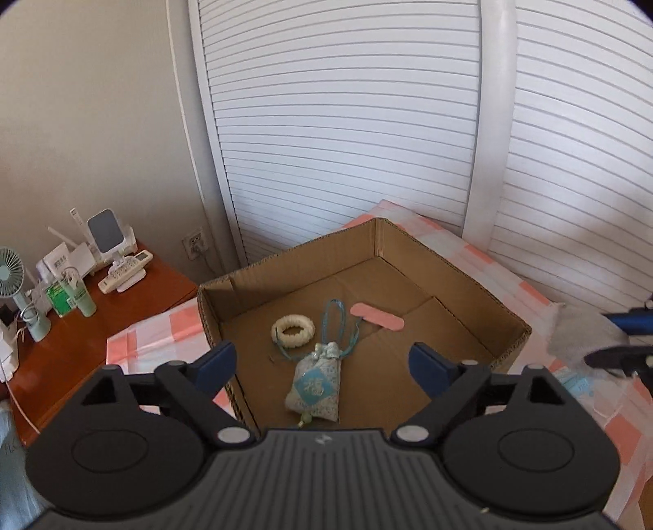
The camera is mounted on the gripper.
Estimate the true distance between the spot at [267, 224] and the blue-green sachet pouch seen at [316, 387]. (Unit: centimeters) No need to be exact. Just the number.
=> 70
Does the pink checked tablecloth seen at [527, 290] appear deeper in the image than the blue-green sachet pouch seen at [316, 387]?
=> Yes.
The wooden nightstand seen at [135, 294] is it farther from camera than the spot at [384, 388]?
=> Yes.
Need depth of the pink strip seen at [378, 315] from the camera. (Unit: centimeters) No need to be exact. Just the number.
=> 34
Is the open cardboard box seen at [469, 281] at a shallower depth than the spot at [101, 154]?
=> Yes.
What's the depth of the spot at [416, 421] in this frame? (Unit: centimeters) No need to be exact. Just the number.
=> 6
